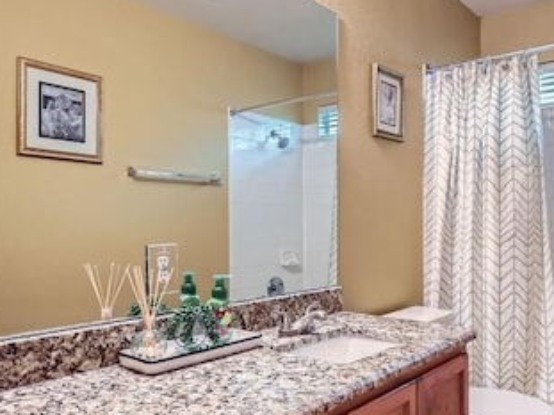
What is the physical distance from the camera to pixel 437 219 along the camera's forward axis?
240cm

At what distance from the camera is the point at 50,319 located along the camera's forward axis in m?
1.24

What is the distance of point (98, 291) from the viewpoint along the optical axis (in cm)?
133

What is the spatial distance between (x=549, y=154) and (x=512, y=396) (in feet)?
5.08

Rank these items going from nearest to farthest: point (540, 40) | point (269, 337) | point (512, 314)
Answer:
point (269, 337), point (512, 314), point (540, 40)

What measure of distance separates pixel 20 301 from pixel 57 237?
163 mm

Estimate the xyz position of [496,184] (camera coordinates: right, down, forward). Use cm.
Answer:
(99, -10, 226)

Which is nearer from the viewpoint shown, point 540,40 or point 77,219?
point 77,219

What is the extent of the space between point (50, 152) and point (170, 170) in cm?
32

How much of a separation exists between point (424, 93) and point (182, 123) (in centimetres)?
139

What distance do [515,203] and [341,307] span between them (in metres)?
0.92

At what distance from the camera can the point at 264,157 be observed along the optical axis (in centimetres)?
181

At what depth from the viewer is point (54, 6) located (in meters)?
1.28

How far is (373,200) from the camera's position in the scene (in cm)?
220

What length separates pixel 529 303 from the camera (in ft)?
7.18

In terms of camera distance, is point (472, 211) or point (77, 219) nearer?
point (77, 219)

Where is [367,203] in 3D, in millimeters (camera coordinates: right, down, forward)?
(390, -13, 2170)

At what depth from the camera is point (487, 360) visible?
2.27 metres

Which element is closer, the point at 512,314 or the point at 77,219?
the point at 77,219

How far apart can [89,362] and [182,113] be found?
0.71 meters

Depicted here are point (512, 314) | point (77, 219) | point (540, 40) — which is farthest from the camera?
point (540, 40)

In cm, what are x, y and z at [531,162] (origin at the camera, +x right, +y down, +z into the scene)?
(112, -19, 219)

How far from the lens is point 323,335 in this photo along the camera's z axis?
1651 millimetres
